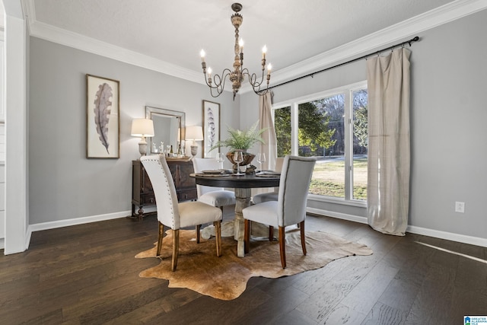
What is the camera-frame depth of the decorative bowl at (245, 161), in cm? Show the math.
Edge pixels: (225, 155), (255, 157)
True size across the view ≈ 33.2 cm
Apparent size = √((255 - 225)² + (157 - 155)²) = 30 px
Focal length ≈ 230 px
Distance = focal length · true size / apparent size = 230 · 33.2 / 30 = 254.5 cm
